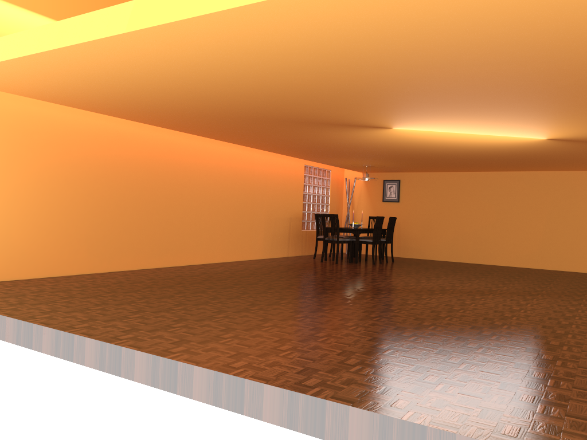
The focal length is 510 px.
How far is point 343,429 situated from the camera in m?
2.05

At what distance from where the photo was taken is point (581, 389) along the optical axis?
2363 mm

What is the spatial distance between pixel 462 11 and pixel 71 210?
14.9ft

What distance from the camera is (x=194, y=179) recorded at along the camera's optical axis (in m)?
7.05

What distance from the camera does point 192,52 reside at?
3.09 meters

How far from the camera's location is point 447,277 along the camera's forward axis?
22.9ft

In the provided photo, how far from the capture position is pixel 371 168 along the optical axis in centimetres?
966

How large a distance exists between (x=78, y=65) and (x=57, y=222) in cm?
238

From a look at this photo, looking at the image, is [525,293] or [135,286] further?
[525,293]

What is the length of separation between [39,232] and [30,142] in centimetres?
91

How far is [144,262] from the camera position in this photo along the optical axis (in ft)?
20.9

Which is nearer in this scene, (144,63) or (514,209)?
(144,63)

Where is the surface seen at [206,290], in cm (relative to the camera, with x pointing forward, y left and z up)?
(484, 83, -67)

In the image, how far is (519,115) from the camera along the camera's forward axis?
14.6 ft

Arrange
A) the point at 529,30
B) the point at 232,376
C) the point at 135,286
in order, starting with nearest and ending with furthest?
the point at 232,376 → the point at 529,30 → the point at 135,286

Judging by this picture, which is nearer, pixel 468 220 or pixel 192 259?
pixel 192 259

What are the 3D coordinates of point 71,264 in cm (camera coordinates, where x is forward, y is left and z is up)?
(550, 240, -48)

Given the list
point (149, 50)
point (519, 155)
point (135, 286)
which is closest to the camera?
point (149, 50)

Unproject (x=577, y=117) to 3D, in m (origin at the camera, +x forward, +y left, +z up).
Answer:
(4.45, -2.48, 0.90)

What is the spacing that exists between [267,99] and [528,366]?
2.80 m

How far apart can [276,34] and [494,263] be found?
7794 millimetres

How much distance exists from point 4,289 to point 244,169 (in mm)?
4222

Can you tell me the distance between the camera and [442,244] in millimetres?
9811
